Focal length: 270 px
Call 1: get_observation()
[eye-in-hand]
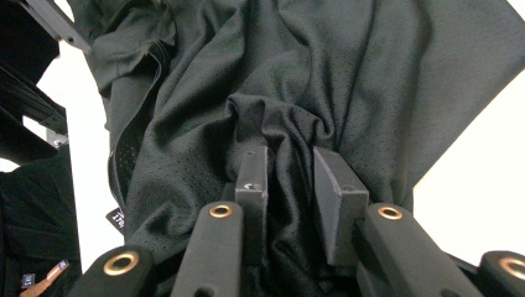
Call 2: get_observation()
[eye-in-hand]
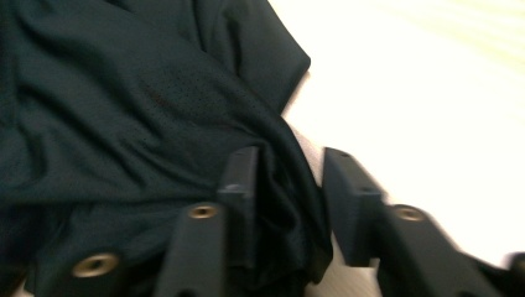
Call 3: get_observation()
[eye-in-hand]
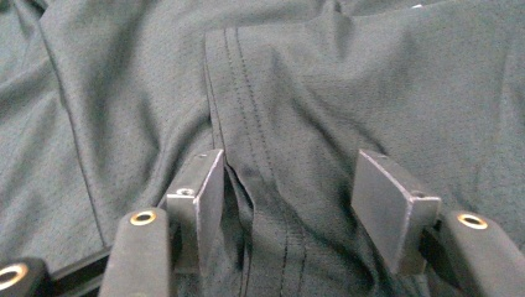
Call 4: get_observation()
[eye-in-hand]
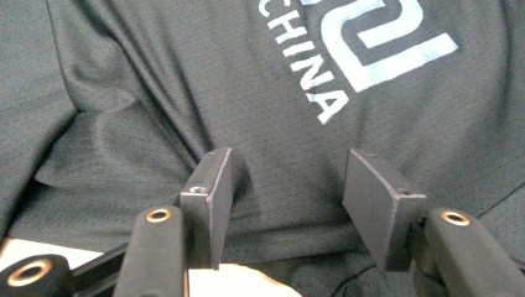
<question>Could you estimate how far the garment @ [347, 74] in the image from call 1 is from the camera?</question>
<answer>The garment @ [347, 74] in the image from call 1 lies at roughly 11.5 cm from the camera.</answer>
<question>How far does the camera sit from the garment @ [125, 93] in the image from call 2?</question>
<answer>The garment @ [125, 93] in the image from call 2 is at a depth of 15.0 cm.</answer>
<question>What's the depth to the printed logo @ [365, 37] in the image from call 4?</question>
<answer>Looking through the camera, the printed logo @ [365, 37] in the image from call 4 is about 13.8 cm away.</answer>
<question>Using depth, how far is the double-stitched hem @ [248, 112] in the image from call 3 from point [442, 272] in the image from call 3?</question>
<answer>The estimated distance from point [442, 272] in the image from call 3 to the double-stitched hem @ [248, 112] in the image from call 3 is 9.1 cm.</answer>
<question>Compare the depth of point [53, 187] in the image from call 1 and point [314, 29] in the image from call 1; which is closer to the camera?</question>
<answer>When point [53, 187] in the image from call 1 and point [314, 29] in the image from call 1 are compared by distance to the camera, the closer is point [314, 29] in the image from call 1.</answer>
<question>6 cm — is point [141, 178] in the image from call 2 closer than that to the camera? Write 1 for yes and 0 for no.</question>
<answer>0</answer>
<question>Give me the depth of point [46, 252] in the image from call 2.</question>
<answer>Point [46, 252] in the image from call 2 is at a depth of 12.7 cm.</answer>
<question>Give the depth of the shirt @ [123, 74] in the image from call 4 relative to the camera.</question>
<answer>The camera's distance to the shirt @ [123, 74] in the image from call 4 comes out to 12.0 cm.</answer>
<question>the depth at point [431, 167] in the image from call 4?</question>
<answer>The distance between the lens and point [431, 167] in the image from call 4 is 9.9 cm.</answer>
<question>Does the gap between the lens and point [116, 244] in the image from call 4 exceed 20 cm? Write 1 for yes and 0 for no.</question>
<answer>0</answer>
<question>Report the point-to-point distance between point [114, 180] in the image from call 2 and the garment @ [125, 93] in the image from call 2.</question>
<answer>Measured in 3D, the distance from point [114, 180] in the image from call 2 to the garment @ [125, 93] in the image from call 2 is 4.9 cm.</answer>
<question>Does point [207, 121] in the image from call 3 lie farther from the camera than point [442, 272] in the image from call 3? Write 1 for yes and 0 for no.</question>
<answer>1</answer>
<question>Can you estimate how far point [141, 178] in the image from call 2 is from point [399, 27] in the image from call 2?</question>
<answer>The direct distance between point [399, 27] in the image from call 2 and point [141, 178] in the image from call 2 works out to 16.8 cm.</answer>
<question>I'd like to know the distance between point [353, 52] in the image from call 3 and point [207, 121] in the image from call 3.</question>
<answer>Straight-line distance, point [353, 52] in the image from call 3 to point [207, 121] in the image from call 3: 8.3 cm.</answer>
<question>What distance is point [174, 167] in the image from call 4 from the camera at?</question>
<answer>The photo places point [174, 167] in the image from call 4 at a depth of 9.8 cm.</answer>
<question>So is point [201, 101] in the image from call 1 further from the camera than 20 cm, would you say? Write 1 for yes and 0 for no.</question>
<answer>0</answer>
